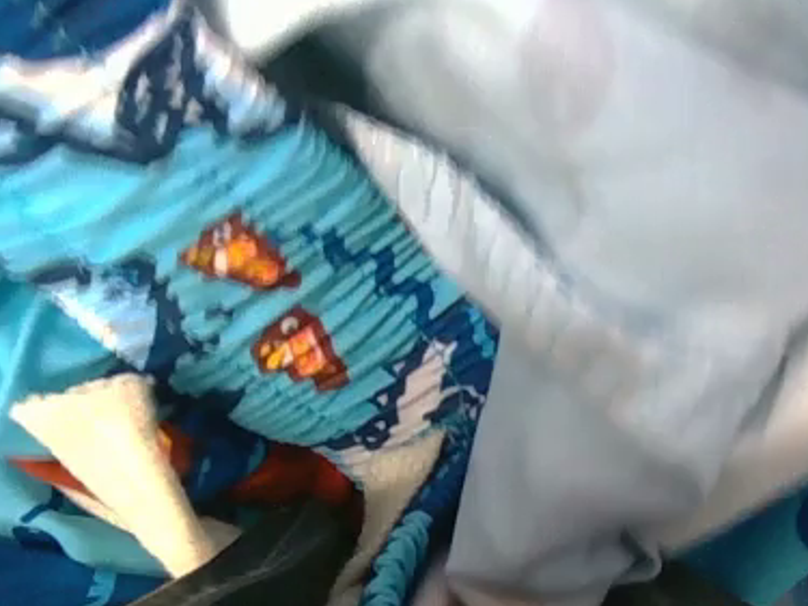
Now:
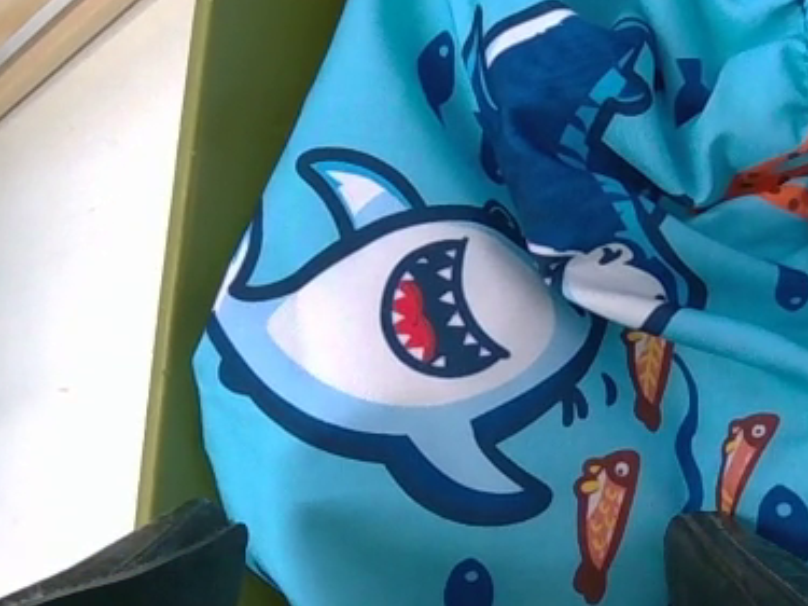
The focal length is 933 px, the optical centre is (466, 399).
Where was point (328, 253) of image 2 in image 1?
out of view
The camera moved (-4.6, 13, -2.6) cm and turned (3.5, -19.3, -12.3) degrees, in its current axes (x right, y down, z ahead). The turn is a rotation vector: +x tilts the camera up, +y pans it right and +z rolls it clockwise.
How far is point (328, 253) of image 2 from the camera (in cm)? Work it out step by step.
Match in image 1: out of view, so can't triangulate
Estimated depth ≈ 16.6 cm
